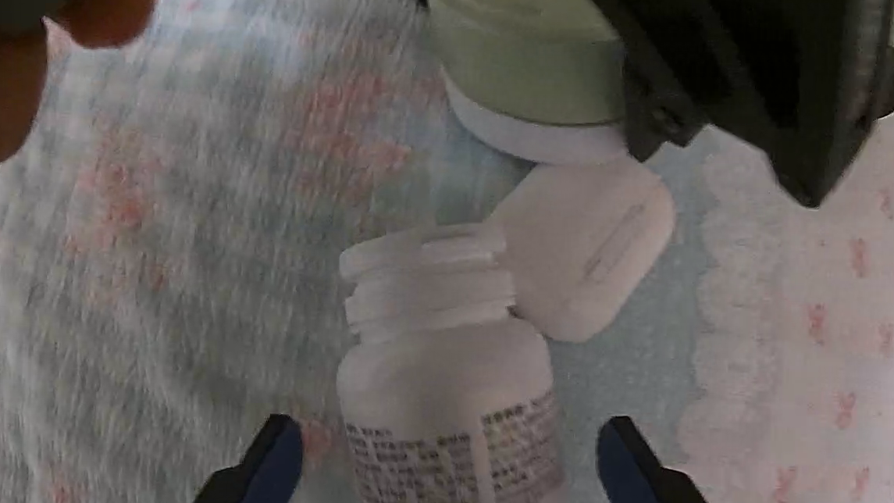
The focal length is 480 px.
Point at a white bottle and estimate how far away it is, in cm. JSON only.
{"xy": [447, 384], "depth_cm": 9.4}
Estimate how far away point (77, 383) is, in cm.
12.0
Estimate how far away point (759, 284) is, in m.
0.13
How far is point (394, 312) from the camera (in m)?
0.10
